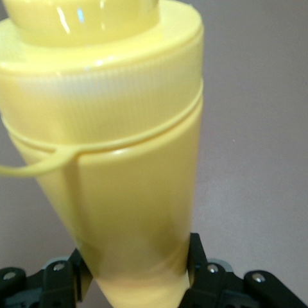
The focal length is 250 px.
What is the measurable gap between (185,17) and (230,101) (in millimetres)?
223

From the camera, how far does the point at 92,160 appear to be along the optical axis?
0.074m

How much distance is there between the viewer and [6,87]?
0.064m

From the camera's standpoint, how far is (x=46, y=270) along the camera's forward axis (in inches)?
4.47

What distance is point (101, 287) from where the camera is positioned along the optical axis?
0.459ft

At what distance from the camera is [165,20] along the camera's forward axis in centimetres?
12.0

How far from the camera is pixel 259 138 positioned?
1.192ft

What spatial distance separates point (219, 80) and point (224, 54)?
0.052 m

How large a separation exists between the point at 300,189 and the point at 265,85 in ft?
0.557

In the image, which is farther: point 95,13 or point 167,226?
point 167,226

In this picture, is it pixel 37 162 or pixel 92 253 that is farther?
pixel 92 253

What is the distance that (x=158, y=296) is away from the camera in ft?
0.448

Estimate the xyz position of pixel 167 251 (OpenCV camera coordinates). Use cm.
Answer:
(0.7, 4.6, 11.7)

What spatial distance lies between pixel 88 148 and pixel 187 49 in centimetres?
15.8

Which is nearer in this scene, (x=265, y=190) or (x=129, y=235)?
(x=129, y=235)

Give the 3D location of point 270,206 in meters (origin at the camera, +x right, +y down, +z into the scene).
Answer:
(0.159, 0.071, 0.330)

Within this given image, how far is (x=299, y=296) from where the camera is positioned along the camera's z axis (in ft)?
0.960
